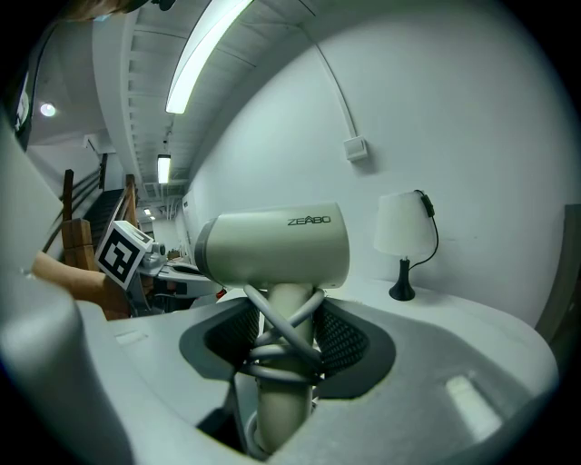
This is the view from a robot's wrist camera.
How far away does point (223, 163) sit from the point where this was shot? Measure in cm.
135.7
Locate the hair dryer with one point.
(272, 251)
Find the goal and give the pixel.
Goal not found.
